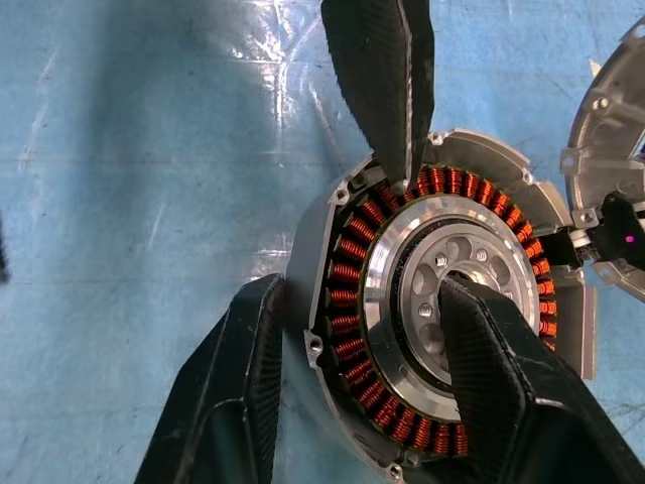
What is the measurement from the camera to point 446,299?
9.2 centimetres

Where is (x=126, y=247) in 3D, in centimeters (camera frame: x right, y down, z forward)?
(-6.4, 0.2, 13.1)

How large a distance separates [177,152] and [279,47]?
0.062 metres

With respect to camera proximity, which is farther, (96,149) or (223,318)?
(96,149)

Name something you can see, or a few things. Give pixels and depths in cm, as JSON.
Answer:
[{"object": "motor housing", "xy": [433, 333], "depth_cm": 10.1}]

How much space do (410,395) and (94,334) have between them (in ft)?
0.315

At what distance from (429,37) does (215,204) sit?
0.088 meters

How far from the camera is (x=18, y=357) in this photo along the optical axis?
117mm

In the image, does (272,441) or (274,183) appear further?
(274,183)

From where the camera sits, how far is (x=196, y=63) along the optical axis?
15.5 centimetres

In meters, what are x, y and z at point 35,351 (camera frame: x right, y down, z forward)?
(-0.086, 0.033, 0.118)

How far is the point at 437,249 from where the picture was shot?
0.104 m

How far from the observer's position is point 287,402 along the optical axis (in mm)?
118

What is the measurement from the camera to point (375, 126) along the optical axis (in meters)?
0.090

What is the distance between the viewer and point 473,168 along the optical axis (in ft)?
0.416

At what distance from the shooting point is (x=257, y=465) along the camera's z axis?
6.6cm

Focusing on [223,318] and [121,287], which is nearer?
[223,318]

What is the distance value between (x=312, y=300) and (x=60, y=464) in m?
0.088
